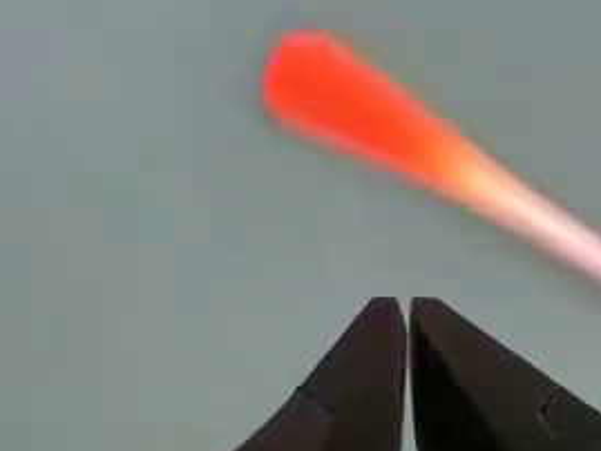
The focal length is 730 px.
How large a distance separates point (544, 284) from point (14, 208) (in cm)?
14.5

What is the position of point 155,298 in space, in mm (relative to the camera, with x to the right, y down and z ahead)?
(-40, 20, 205)

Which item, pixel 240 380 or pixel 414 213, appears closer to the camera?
pixel 414 213

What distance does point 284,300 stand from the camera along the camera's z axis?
196 mm

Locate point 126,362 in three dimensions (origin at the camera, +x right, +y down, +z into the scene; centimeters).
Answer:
(-4.9, 3.9, 21.3)

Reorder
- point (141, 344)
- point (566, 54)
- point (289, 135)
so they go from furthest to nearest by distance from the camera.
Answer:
point (141, 344)
point (289, 135)
point (566, 54)

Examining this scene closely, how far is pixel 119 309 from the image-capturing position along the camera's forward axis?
0.209 m

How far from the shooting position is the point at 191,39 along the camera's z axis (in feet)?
0.604

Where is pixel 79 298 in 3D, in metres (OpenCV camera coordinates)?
(-0.062, 0.020, 0.211)

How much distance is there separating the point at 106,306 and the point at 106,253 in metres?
0.016

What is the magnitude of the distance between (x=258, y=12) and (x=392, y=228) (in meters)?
0.063

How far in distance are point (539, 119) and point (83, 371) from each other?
0.477 feet

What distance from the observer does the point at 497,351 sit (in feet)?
0.277

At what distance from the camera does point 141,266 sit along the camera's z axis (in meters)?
0.204

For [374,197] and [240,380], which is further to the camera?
[240,380]

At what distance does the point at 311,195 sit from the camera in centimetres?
18.6

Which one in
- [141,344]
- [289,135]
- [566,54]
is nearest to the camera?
[566,54]

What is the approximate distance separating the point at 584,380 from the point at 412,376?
0.106 meters

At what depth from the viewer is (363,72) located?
0.176 meters

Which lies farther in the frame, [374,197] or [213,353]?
[213,353]

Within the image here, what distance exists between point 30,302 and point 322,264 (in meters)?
0.088

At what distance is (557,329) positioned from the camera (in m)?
0.180

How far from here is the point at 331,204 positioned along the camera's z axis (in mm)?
186
